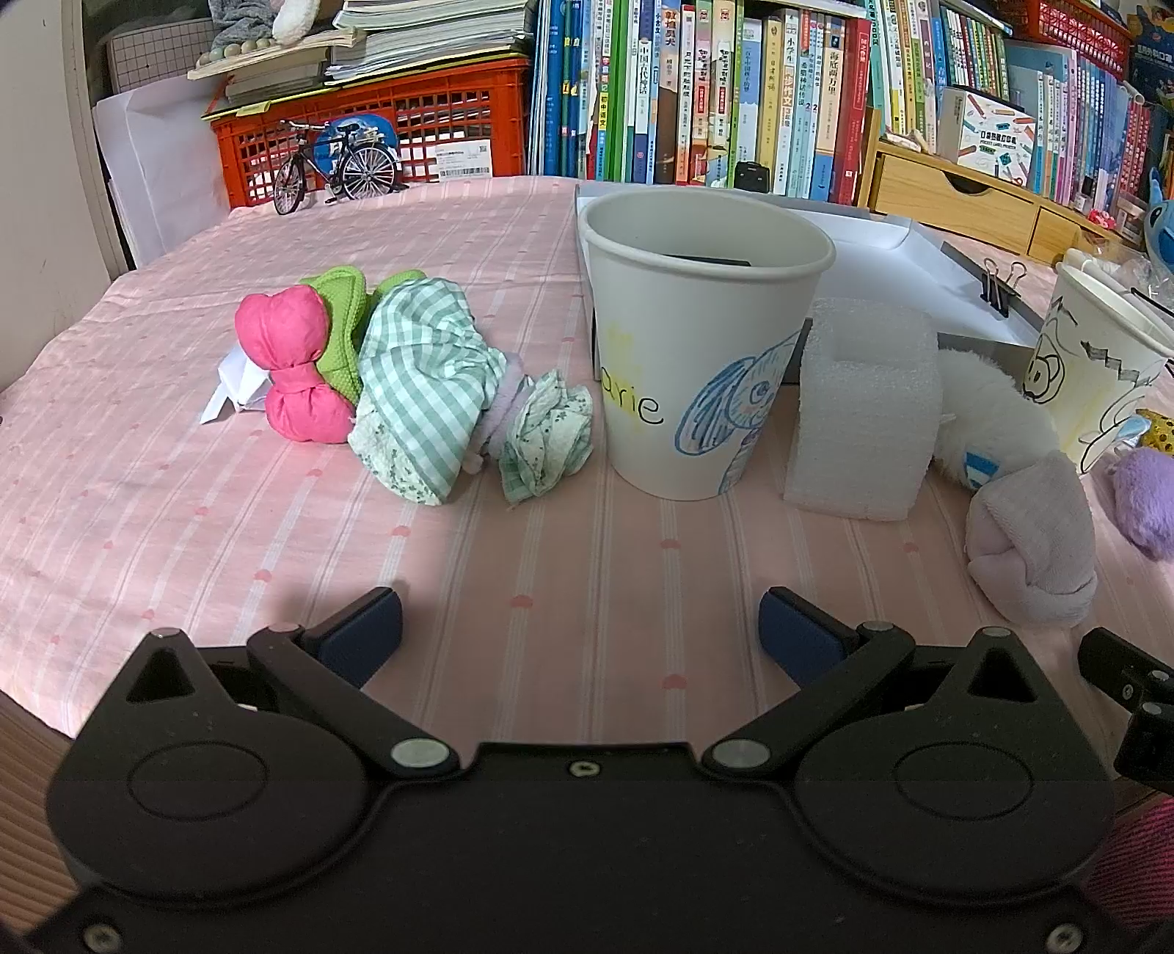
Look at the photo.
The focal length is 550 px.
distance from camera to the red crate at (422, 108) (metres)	0.45
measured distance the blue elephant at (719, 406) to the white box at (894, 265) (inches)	13
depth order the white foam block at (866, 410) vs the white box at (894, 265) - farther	white box
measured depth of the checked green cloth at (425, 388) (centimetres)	15
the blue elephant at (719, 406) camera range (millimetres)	154
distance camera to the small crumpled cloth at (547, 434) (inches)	7
